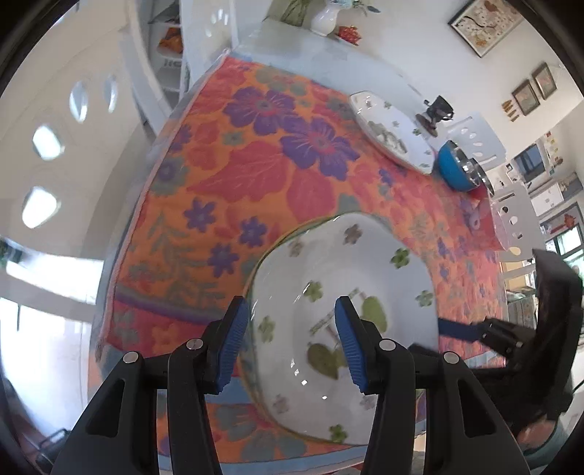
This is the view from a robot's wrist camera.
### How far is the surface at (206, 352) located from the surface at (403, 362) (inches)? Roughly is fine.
3 inches

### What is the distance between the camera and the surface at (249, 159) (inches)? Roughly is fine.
9 inches

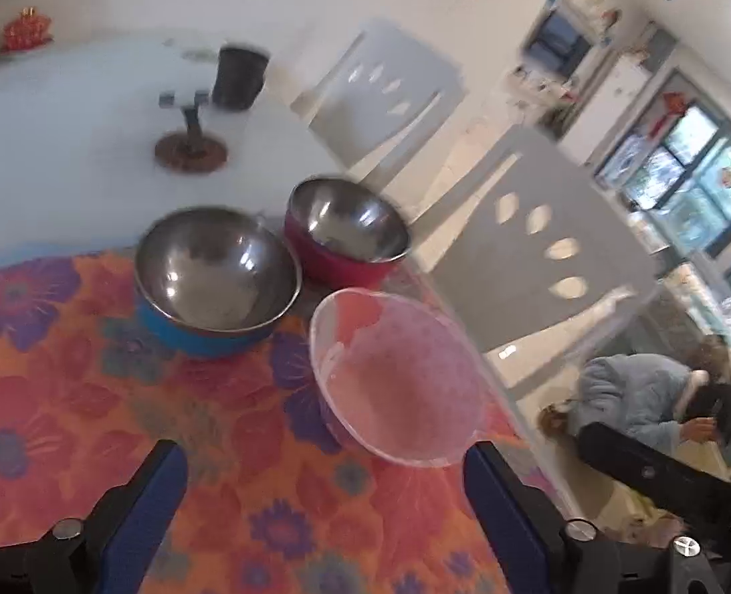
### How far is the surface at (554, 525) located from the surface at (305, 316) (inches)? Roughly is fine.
12 inches

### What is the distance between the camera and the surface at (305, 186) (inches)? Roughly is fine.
15 inches

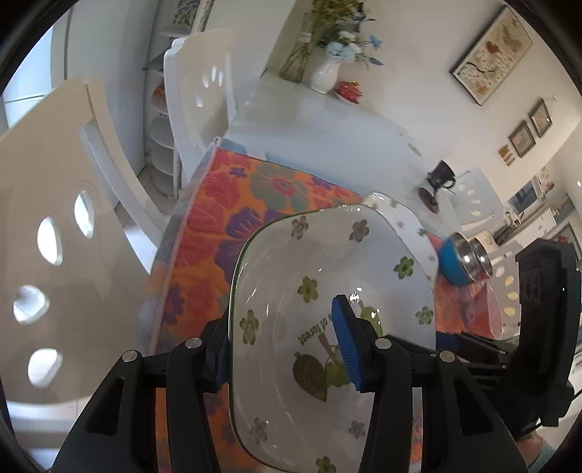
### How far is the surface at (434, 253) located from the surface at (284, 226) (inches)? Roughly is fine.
14 inches

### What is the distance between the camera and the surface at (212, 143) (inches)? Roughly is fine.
13 inches

